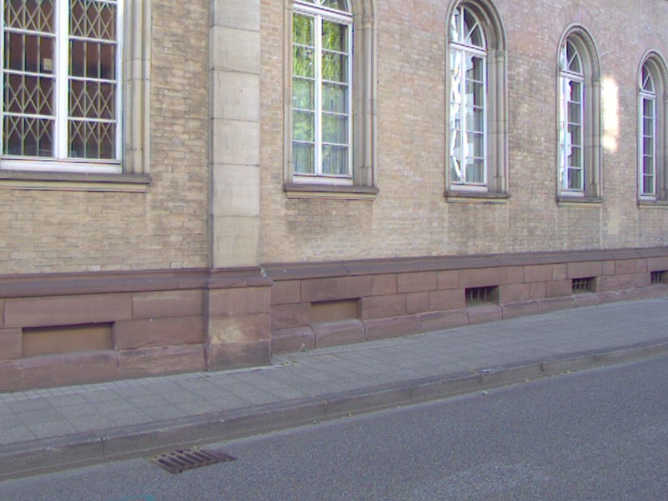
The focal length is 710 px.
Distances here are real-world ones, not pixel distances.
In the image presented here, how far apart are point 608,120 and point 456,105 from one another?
14.3ft

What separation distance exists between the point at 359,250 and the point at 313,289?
97 centimetres

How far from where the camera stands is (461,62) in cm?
1126

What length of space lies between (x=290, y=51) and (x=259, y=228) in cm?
241

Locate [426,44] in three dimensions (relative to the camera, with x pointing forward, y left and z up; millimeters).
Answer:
(9694, -1222, 2668)

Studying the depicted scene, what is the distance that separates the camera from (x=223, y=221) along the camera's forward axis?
689 centimetres

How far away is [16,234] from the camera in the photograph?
18.8 feet

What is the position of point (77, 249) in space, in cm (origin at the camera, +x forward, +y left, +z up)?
(607, 230, -1)

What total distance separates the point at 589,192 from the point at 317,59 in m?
6.40

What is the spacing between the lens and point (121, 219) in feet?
20.6

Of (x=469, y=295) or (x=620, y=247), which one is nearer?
(x=469, y=295)

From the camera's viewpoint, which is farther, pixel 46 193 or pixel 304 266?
pixel 304 266

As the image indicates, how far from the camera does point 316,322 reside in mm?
8232

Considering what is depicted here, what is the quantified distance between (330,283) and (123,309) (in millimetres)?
2724

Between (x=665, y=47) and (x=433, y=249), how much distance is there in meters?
8.55

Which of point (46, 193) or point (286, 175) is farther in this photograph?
point (286, 175)

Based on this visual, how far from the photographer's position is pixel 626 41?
14.1 m

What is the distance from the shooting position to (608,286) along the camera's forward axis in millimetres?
13484

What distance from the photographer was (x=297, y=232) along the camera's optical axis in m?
8.06

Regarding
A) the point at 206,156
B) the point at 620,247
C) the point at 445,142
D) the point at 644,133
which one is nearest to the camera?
the point at 206,156

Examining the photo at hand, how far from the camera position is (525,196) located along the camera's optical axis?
459 inches

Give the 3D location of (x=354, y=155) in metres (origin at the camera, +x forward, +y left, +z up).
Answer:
(8.87, -0.23, 1.13)

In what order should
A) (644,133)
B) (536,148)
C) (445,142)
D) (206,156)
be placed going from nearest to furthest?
(206,156)
(445,142)
(536,148)
(644,133)
